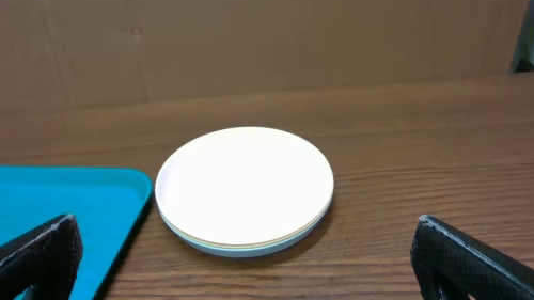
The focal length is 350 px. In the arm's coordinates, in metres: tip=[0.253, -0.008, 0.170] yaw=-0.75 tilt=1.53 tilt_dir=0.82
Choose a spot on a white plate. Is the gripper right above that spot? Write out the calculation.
White plate: pixel (244, 184)
Going straight down, the gripper lands: below the picture
Gap right in the picture ≈ -0.015 m
Gap up in the picture ≈ 0.236 m
Picture right, in the arm's axes = (cos(yaw), sin(yaw)) = (cos(-0.75), sin(-0.75)) = (0.732, -0.682)
Picture up, in the arm's axes = (-sin(yaw), cos(yaw)) = (0.682, 0.732)
Move = gap right × picture right + gap up × picture up = -0.015 × (0.732, -0.682) + 0.236 × (0.682, 0.732) = (0.150, 0.183) m
Goal = tip + move = (0.253, -0.008) + (0.150, 0.183) = (0.403, 0.175) m
Length of the move = √(0.150² + 0.183²) = 0.237 m
Lined up (within 0.02 m)? 0.237 ≥ 0.02, so no
